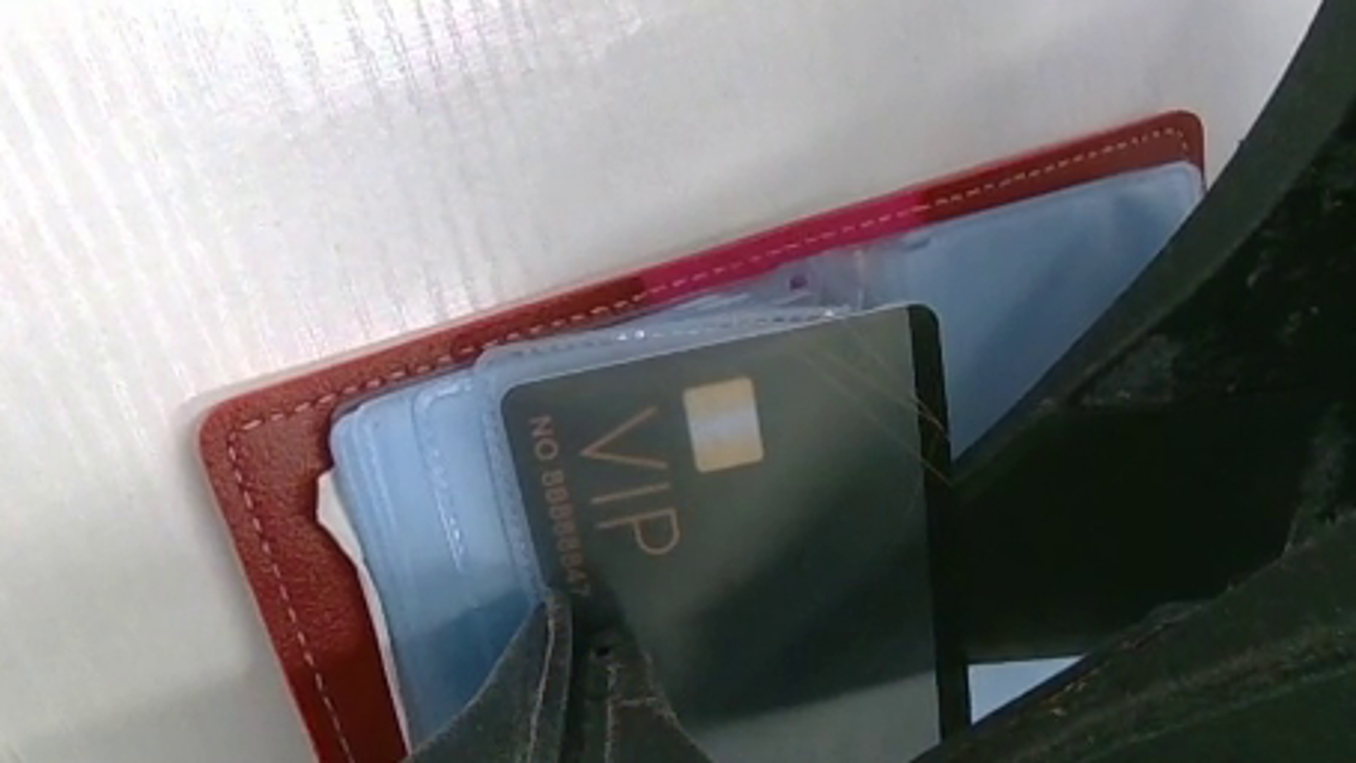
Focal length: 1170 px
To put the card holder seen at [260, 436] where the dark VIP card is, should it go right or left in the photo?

right

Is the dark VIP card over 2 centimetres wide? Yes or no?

yes

